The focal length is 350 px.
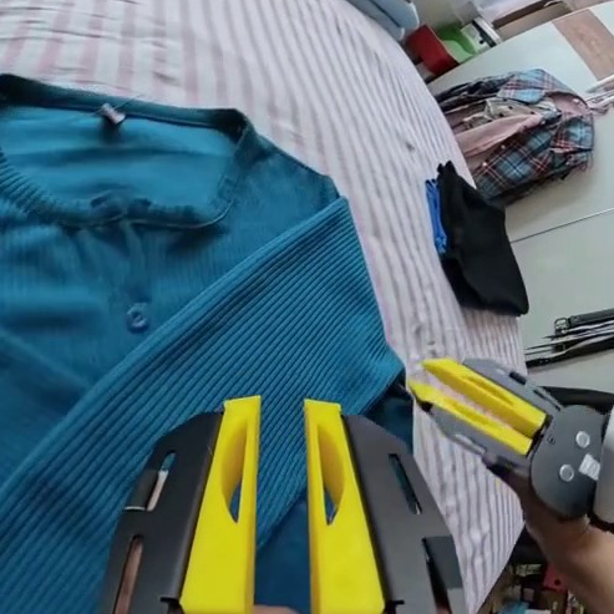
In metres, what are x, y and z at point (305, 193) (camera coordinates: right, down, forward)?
(0.000, -0.128, 0.393)

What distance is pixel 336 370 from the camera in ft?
1.07

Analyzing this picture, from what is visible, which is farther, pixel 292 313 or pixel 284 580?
pixel 292 313

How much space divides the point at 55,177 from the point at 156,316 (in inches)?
5.16

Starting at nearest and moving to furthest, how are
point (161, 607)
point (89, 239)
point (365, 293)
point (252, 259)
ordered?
point (161, 607)
point (89, 239)
point (252, 259)
point (365, 293)

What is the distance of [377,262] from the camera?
0.45m

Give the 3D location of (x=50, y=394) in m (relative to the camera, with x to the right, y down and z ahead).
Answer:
(-0.143, 0.041, 0.158)

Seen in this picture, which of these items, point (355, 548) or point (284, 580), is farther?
point (284, 580)

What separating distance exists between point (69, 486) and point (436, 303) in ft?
1.72

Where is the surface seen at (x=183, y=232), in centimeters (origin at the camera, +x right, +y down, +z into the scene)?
(-9.4, -6.1, 26.4)

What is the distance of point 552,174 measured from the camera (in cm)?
127.4

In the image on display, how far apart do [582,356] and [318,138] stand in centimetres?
141.5

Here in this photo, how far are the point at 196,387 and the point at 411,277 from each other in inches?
14.65

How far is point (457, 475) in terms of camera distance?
452 millimetres

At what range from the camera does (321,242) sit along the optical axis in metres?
0.36

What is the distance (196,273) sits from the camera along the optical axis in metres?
0.27

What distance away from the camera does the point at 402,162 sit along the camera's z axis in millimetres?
641

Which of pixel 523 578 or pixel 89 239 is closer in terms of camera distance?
pixel 89 239

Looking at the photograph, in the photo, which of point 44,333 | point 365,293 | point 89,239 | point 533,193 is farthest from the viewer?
point 533,193

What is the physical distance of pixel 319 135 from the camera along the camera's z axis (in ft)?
1.52

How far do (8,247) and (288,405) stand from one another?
0.24 metres

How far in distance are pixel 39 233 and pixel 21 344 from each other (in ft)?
0.26

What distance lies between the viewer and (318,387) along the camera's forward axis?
30.1 cm
